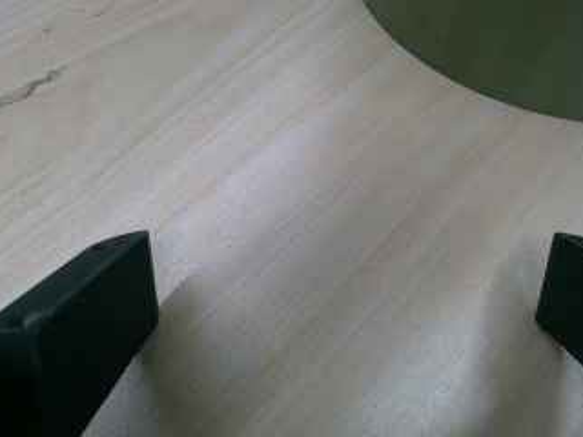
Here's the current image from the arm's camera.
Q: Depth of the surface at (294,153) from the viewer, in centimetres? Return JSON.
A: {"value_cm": 12.0}
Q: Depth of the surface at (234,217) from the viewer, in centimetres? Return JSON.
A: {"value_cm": 11.1}
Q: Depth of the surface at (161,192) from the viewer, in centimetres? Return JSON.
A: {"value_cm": 11.6}
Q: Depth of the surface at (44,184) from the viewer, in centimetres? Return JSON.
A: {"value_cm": 11.8}
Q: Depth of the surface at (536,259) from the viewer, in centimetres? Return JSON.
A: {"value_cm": 10.2}
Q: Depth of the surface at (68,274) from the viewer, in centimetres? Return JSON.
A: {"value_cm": 6.7}
